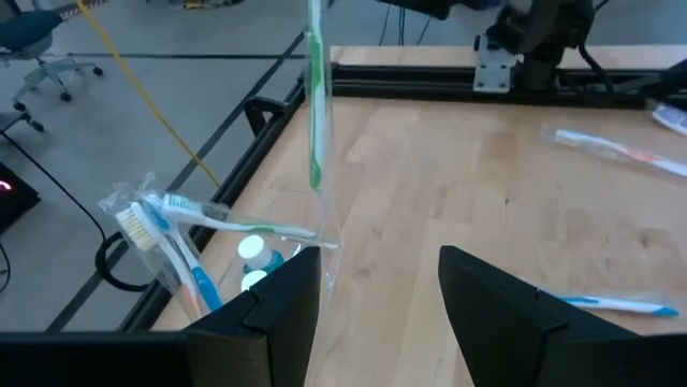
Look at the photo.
Prompt: Which way should the end effector shift to line up with the blue-and-white toothbrush at 612,305, left or right?
Response: right

Prompt: Up or down, in the image from the gripper's camera, to point the fingers at the blue-and-white toothbrush at 612,305?
Response: down

Prompt: How far to go forward till I'm level with the blue-and-white toothbrush at 612,305? A rough figure will do.
Response: 150 mm

